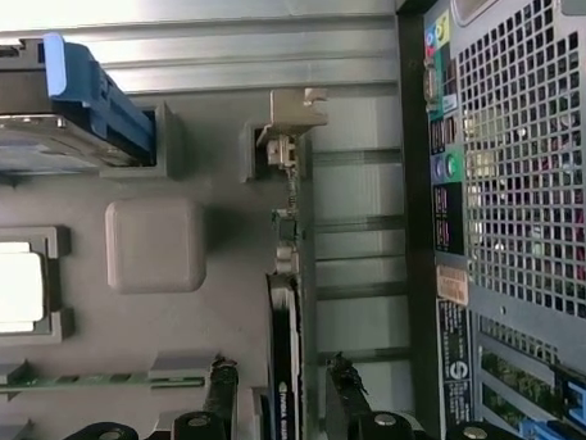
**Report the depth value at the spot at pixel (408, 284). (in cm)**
29.1

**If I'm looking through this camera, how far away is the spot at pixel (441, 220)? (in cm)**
27.6

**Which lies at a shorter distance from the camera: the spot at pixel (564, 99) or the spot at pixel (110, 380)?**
spot at pixel (564, 99)

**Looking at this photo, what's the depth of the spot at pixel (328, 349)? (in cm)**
30.3

